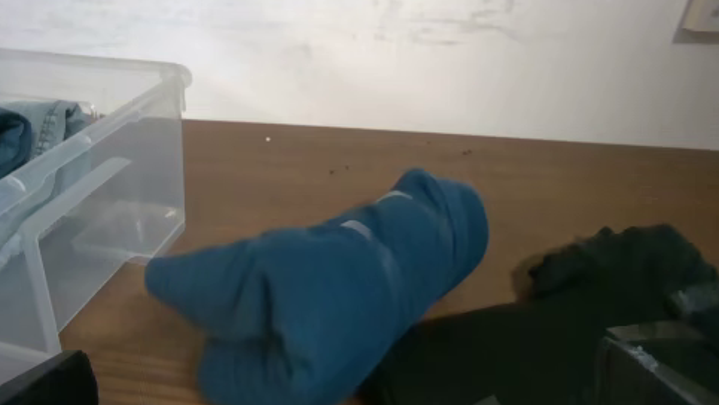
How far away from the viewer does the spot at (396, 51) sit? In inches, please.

22.8 inches, roughly.

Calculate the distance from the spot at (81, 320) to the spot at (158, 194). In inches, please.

Best guess: 4.2 inches.

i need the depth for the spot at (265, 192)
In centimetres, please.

Its depth is about 47.9 centimetres.

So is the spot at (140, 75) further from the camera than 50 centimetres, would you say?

nope

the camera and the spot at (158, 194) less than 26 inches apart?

yep

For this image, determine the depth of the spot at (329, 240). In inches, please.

It's 9.3 inches away.

